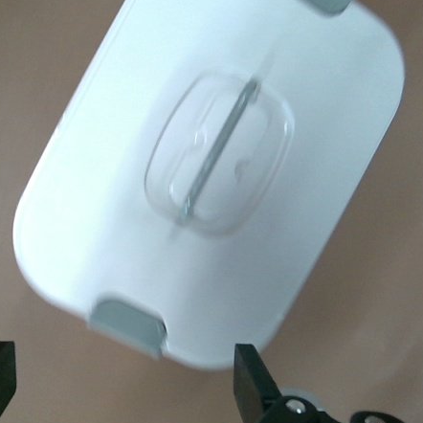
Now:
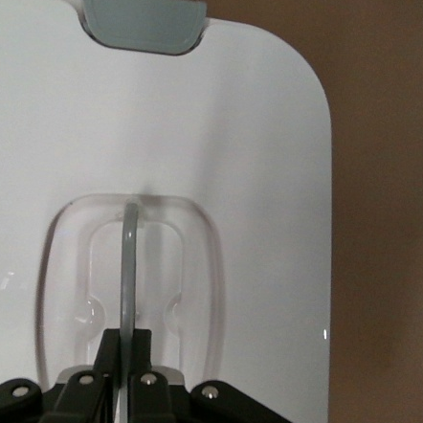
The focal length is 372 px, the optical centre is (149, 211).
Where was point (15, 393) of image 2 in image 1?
on the gripper
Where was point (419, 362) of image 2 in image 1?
[377, 331]
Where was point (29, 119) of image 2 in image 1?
out of view
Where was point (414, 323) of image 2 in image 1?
[385, 297]
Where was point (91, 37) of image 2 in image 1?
out of view
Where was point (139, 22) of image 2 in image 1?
out of view
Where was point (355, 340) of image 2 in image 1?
[333, 296]
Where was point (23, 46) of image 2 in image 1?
out of view
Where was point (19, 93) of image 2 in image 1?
out of view
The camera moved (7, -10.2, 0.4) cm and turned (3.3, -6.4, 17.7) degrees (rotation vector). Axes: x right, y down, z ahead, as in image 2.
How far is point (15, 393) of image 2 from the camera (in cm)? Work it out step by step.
Same point in image 1: it moves with the camera, so can't triangulate
Depth by eye ≈ 10.8 cm
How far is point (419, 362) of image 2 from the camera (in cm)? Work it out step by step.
Same point in image 1: (377, 331)
Lens distortion: small
With the camera's turn undone = (377, 331) rotated by (-3.3, 6.4, -17.7) degrees = (475, 276)
Shift in y = 276 - 362 = -86 px
Pixels from centre = 276 - 211 = 65 px
Depth = (focal length * move down - pixels from centre * move ahead) / shift = (372 * (-10.2) - 65 * 0.4) / (-86) = (-3794.4 - 26) / (-86) = -3820.4 / (-86) = 44.4 cm
